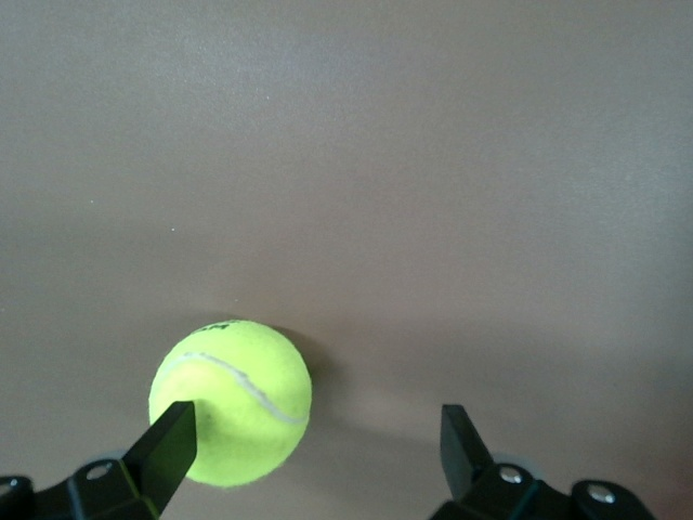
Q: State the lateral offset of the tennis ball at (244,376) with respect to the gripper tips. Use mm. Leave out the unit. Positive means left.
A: 29
